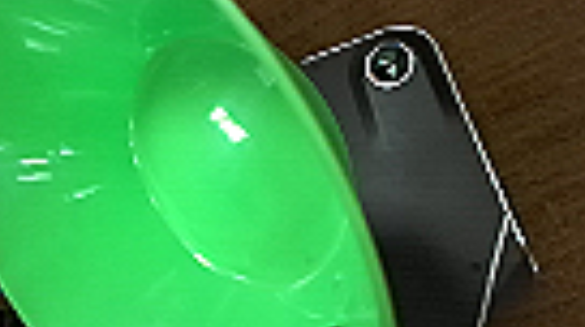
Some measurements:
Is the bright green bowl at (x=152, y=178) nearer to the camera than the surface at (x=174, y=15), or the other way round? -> the surface at (x=174, y=15)
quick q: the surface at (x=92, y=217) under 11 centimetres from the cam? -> no
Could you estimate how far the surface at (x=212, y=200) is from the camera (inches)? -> 7 inches
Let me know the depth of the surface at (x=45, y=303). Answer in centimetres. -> 18 centimetres
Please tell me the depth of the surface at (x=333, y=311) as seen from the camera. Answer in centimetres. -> 15 centimetres
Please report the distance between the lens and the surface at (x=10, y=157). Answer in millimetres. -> 177 millimetres
